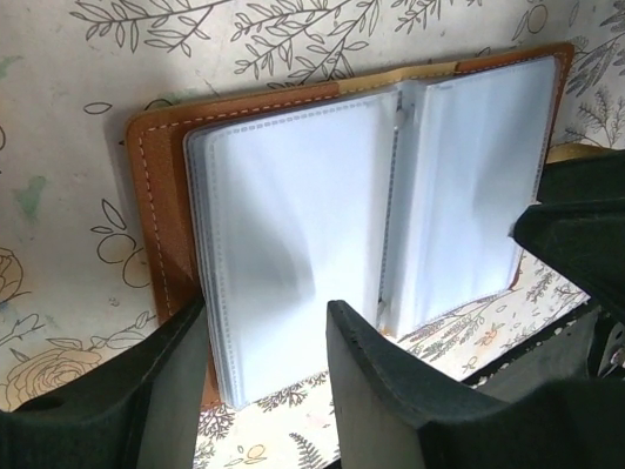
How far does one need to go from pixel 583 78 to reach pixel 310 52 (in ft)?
0.41

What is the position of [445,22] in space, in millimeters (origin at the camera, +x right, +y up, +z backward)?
(40, 63, -155)

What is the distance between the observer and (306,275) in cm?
15.8

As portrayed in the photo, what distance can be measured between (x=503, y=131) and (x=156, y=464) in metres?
0.15

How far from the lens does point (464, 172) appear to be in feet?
0.57

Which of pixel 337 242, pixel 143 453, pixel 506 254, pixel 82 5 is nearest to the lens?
pixel 143 453

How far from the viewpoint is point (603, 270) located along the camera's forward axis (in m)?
0.16

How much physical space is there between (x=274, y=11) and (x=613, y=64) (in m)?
0.15

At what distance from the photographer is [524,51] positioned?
17.6 cm

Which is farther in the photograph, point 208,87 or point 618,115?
point 618,115

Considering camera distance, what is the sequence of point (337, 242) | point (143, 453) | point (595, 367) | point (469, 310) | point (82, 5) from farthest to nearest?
1. point (595, 367)
2. point (469, 310)
3. point (337, 242)
4. point (82, 5)
5. point (143, 453)

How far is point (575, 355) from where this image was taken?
0.32m

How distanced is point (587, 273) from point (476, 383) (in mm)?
122

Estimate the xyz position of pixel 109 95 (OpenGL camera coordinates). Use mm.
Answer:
(-47, 32, -113)

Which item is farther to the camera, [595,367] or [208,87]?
[595,367]

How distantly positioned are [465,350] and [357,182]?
5.27 inches

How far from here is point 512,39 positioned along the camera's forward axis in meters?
0.17

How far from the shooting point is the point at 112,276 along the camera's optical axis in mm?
132

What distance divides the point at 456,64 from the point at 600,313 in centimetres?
21.8

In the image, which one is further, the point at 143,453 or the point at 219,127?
the point at 219,127

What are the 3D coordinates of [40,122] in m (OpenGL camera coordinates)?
(-0.060, 0.025, -0.107)

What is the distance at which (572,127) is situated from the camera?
21.3cm

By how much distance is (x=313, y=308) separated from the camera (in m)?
0.17
